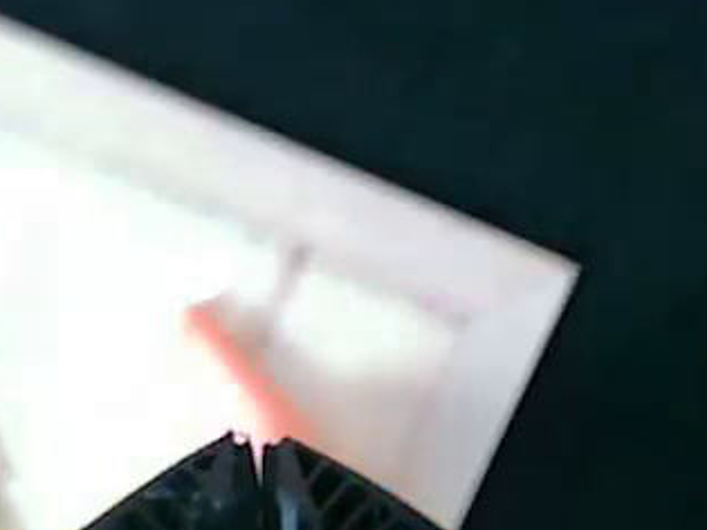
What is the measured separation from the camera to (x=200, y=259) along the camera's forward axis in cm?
13.7

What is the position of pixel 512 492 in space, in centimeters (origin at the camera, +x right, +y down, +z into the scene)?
(2.3, 3.3, 14.5)

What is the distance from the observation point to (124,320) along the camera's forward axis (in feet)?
0.451

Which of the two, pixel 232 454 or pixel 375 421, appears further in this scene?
pixel 375 421

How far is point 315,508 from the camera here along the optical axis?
4.31 inches

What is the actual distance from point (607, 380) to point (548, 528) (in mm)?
23

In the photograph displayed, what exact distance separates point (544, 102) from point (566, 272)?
0.91 inches

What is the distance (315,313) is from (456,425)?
0.080 ft

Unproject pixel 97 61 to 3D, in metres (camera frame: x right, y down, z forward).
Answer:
(-0.033, -0.026, 0.135)

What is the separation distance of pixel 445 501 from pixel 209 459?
0.117 ft

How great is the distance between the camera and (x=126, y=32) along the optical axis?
13.4cm

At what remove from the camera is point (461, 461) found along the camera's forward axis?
0.135 m

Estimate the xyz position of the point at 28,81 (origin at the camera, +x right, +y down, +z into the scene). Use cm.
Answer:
(-4.1, -2.3, 12.9)

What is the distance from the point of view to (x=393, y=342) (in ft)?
0.456

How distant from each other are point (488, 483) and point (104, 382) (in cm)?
5.6

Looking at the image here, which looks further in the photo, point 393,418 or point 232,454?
point 393,418

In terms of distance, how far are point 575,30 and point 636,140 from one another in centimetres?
1.7

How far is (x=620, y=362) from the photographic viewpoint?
0.467 feet

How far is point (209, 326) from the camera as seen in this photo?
0.138 m

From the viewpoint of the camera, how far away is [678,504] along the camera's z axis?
146 millimetres
